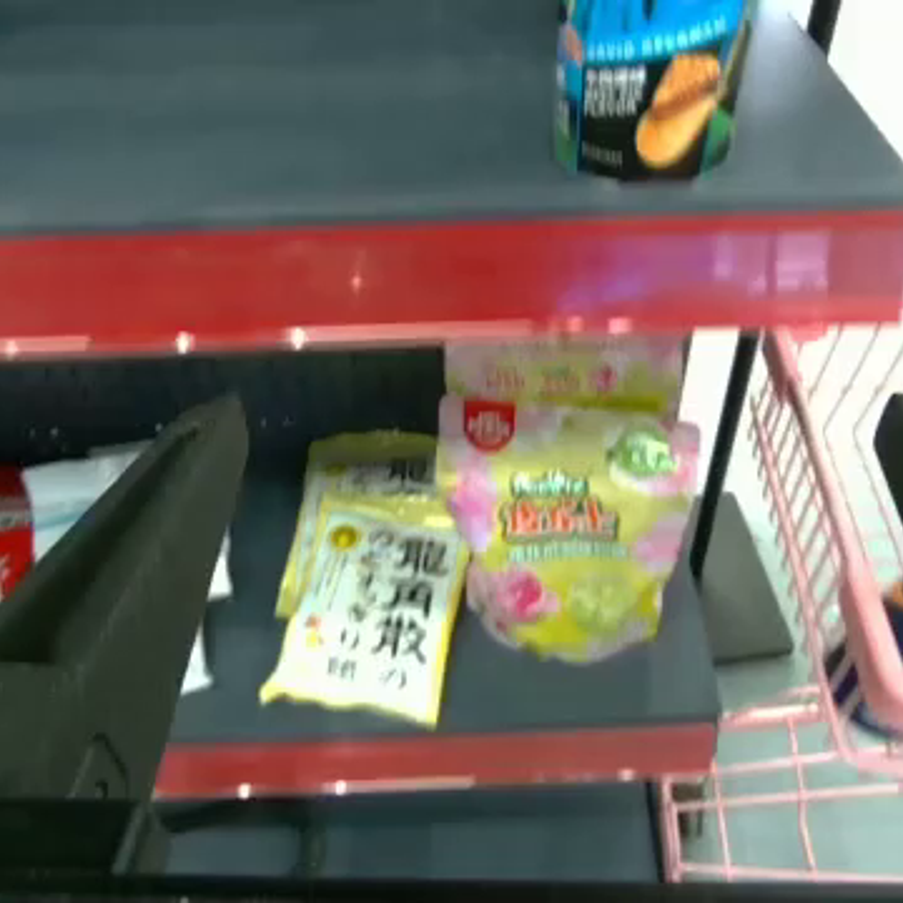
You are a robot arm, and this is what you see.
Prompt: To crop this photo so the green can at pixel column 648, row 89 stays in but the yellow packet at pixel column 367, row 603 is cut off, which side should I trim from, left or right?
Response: left

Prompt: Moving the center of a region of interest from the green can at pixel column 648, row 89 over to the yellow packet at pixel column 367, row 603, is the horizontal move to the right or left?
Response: left

